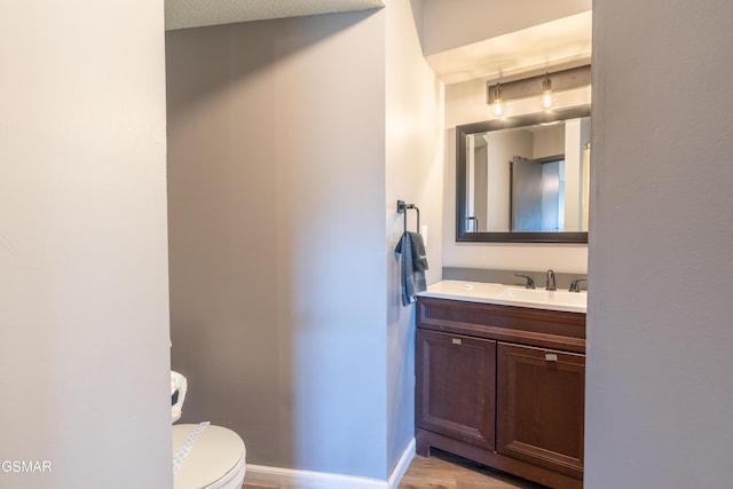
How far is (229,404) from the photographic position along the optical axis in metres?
1.77

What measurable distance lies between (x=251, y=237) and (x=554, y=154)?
178 cm

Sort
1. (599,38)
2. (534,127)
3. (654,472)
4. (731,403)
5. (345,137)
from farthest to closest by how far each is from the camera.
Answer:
(534,127)
(345,137)
(599,38)
(654,472)
(731,403)

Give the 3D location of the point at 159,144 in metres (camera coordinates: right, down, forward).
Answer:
(-0.40, -0.19, 0.67)

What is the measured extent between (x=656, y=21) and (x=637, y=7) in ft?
0.20

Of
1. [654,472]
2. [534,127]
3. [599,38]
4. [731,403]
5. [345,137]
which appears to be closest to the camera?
[731,403]

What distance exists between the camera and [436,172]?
2.27m

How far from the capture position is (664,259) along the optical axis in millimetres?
489

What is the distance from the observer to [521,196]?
2.16 m

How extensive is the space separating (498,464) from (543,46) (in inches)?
86.3

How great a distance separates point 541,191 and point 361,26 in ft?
4.51

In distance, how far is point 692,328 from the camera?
45cm

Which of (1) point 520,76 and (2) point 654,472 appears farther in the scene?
(1) point 520,76

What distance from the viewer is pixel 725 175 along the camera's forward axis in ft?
1.33

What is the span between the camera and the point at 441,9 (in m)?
1.94

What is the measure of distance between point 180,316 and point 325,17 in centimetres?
163

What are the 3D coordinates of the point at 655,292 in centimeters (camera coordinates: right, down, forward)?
(42, 7, 51)

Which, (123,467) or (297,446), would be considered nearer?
(123,467)

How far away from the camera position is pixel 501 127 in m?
2.19

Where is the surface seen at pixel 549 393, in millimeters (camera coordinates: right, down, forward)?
(845, 688, 1610)

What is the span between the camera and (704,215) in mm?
430

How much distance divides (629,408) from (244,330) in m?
1.56

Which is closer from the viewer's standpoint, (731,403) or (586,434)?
(731,403)
